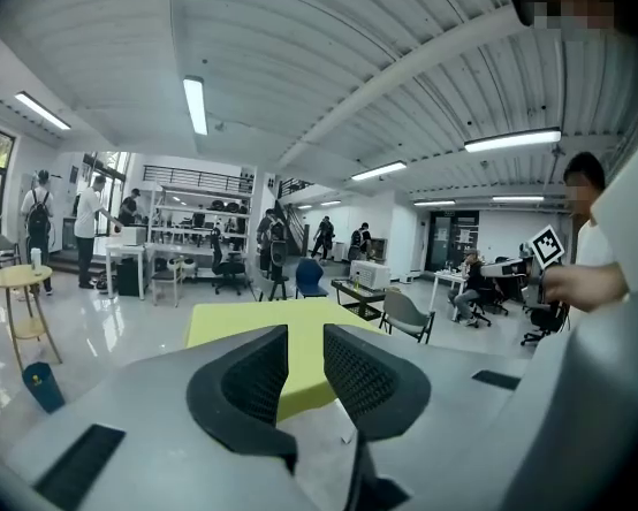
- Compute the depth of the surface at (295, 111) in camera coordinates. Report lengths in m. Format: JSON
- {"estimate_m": 2.35}
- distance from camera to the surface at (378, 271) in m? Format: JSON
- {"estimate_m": 2.28}
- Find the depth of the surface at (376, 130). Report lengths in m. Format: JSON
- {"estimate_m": 2.73}
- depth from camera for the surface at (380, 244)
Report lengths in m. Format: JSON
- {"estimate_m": 6.39}
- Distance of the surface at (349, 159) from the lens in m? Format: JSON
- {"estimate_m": 4.01}
